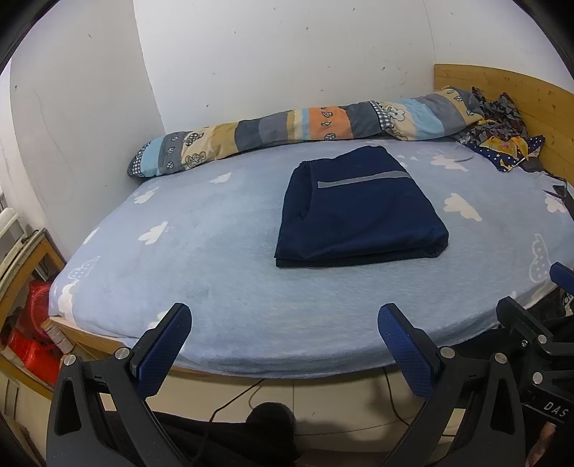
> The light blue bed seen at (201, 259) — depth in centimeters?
around 37.7 centimetres
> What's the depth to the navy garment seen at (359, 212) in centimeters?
around 32.9 centimetres
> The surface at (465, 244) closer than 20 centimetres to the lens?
no
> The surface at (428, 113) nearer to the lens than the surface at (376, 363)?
no
